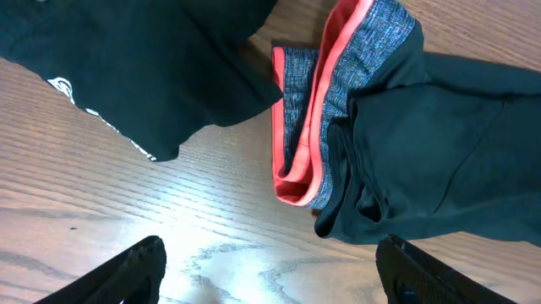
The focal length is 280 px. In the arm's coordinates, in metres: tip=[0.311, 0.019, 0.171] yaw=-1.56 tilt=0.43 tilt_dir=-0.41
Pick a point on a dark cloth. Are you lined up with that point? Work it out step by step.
Dark cloth: at (434, 143)
Where the gripper would land: (237, 173)
Error right in the image ~ 0.212 m
Error up in the image ~ 0.031 m
Image right, in the arm's axes = (cos(yaw), sin(yaw)) = (cos(-1.56), sin(-1.56)) = (0.011, -1.000)
Image up, in the arm's axes = (-sin(yaw), cos(yaw)) = (1.000, 0.011)
Move = error right * image right + error up * image up = 0.212 * (0.011, -1.000) + 0.031 * (1.000, 0.011) = (0.033, -0.212) m
Target = tip + move = (0.311, 0.019) + (0.033, -0.212) = (0.344, -0.193) m
Distance to move = sqrt(0.033**2 + (-0.212)**2) = 0.215 m
Lined up (within 0.02 m)? 0.215 >= 0.02, so no
